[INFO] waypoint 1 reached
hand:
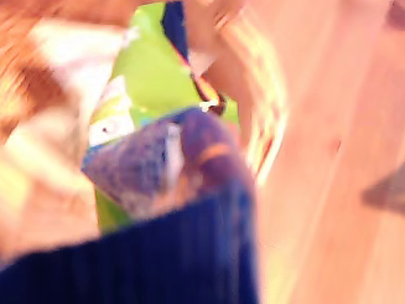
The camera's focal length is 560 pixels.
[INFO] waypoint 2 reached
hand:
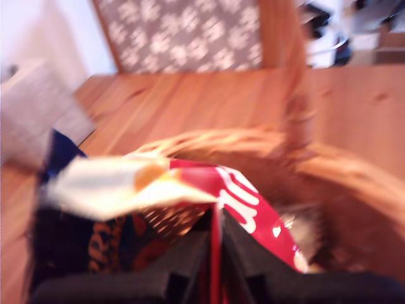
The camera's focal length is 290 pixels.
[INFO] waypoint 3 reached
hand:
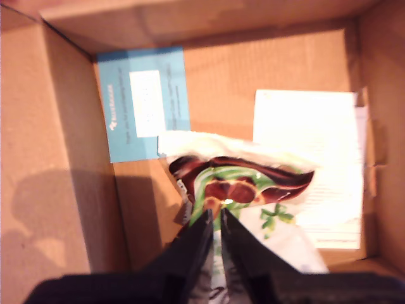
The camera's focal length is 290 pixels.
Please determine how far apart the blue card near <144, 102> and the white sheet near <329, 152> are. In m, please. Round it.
0.15 m or so.
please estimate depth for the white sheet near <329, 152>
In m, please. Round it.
About 0.23 m.
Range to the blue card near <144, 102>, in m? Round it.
It's roughly 0.22 m from the lens.
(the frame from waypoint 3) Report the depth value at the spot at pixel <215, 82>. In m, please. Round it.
0.22 m or so.
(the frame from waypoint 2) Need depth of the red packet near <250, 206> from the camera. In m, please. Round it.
Its depth is about 0.13 m.
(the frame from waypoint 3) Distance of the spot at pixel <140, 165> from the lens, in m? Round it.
0.22 m, roughly.
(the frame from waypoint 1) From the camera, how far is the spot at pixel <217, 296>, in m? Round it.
Somewhere near 0.06 m.
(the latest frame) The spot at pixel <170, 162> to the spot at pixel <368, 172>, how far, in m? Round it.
Roughly 0.16 m.
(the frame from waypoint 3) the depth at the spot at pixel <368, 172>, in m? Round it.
0.23 m.
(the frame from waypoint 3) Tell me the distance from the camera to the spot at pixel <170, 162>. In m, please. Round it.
I'd estimate 0.22 m.
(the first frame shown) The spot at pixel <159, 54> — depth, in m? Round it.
It's 0.15 m away.
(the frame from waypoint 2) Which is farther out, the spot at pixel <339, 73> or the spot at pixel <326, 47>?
The spot at pixel <326, 47> is further away.
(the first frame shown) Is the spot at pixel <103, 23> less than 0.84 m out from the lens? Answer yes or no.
Yes
